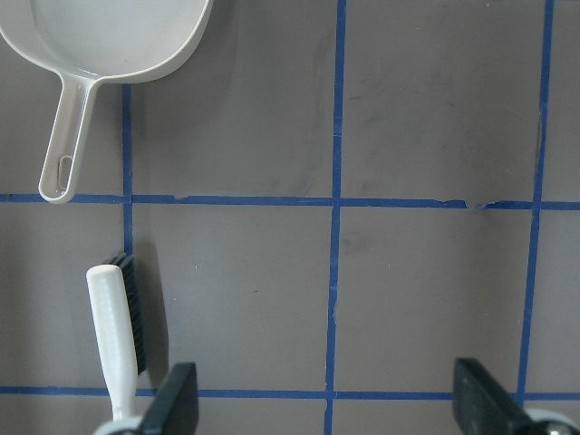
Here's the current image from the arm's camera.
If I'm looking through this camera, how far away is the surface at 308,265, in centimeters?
49.8 cm.
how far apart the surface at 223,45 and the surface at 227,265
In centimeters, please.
25.3 cm.
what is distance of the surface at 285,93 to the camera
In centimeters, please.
47.7 cm.
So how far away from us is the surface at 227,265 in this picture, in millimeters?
498 mm.
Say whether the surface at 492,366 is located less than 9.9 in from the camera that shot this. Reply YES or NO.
NO.
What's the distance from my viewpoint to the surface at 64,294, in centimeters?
50.1 cm.
